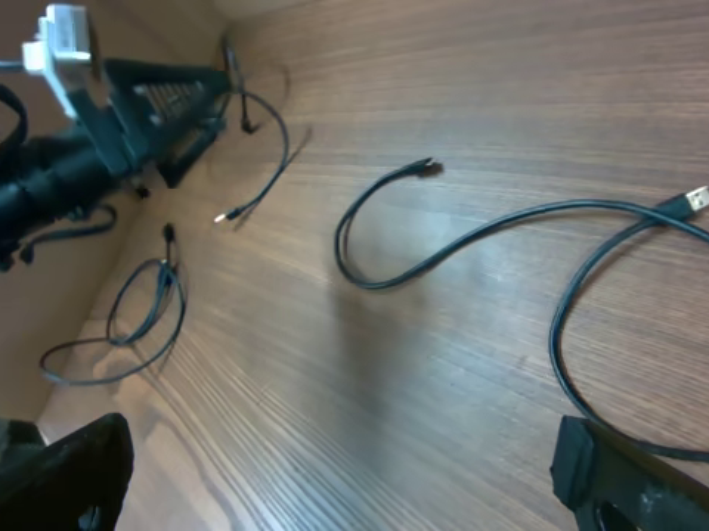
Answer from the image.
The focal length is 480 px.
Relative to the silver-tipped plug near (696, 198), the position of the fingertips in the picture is lower.
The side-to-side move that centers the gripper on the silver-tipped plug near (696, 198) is 21.9 cm right.
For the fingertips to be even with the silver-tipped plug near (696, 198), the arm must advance 22.4 cm.
